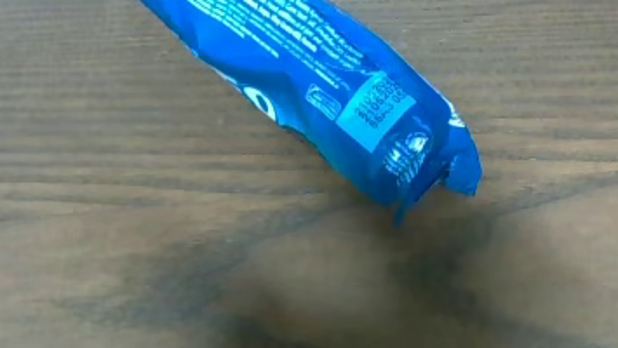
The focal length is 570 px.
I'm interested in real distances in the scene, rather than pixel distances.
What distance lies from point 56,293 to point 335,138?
11.7 cm

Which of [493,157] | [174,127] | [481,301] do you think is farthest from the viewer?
[174,127]

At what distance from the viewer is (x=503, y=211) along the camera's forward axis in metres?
0.205

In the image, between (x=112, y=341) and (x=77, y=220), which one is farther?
(x=77, y=220)

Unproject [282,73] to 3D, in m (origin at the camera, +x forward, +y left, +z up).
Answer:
(0.200, 0.008, 0.034)

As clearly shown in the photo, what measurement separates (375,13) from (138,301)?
154mm

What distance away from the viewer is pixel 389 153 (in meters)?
0.178

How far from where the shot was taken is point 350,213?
212 millimetres

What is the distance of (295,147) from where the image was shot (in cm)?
22.6

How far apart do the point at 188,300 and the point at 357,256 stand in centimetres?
6.3

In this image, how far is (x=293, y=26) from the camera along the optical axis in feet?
0.653

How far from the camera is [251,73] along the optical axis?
0.210m

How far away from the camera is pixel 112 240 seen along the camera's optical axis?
0.713 feet

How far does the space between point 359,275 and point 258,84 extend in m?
0.079

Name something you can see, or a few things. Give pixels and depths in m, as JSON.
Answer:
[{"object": "blue packet", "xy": [282, 44], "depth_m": 0.199}]

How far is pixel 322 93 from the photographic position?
190 mm

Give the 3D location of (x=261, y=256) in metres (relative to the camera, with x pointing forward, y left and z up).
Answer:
(0.208, 0.017, -0.030)
